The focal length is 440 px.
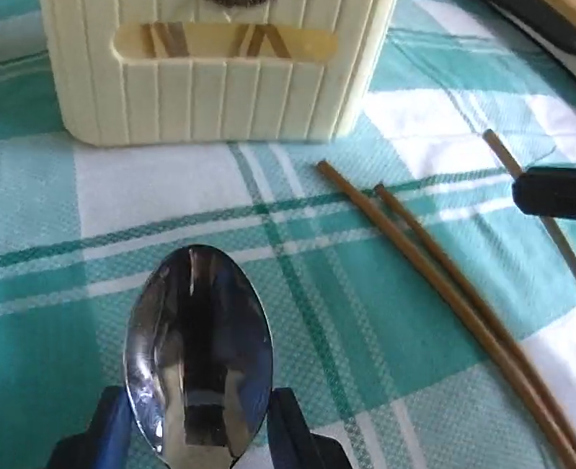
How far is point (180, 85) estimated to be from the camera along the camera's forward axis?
7.40 inches

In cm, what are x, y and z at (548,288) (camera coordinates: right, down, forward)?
(14.5, 2.4, 21.3)

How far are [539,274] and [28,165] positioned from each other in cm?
27.1

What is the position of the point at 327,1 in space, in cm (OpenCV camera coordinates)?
(2.1, -9.7, 16.9)

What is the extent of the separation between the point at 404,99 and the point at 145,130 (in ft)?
0.570

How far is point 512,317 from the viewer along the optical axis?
19.5cm

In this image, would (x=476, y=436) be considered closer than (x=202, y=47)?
Yes

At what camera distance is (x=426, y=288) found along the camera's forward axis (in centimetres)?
19.2

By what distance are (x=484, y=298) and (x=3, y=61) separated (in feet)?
1.053

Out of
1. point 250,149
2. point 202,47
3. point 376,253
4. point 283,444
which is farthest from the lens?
point 250,149

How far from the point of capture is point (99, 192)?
0.186m

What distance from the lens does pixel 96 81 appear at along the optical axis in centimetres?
17.5

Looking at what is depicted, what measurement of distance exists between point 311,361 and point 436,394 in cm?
5.4

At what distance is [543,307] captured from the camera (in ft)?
0.670

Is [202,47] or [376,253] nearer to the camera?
[202,47]

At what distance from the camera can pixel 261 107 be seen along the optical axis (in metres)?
0.209

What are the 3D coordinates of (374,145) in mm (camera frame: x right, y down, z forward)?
(50, -50, 247)

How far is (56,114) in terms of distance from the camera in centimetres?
21.4

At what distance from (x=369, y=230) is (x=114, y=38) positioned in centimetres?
13.9

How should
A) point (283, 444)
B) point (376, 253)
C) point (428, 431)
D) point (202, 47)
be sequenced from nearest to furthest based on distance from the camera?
point (283, 444), point (428, 431), point (202, 47), point (376, 253)

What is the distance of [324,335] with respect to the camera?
0.167 meters

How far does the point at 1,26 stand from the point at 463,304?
0.367 meters

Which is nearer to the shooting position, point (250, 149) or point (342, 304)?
point (342, 304)
